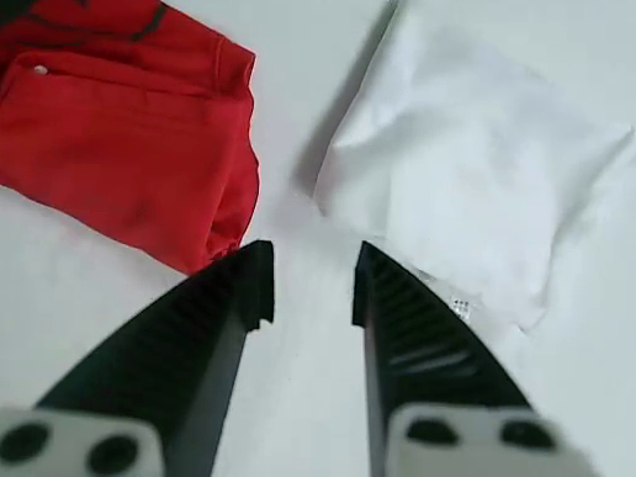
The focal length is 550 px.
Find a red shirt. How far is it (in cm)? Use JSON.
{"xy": [81, 94], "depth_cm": 25.5}
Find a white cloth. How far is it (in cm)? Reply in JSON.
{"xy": [461, 165], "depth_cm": 30.8}
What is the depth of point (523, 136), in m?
0.326
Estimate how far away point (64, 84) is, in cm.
25.3
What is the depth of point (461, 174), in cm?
30.7
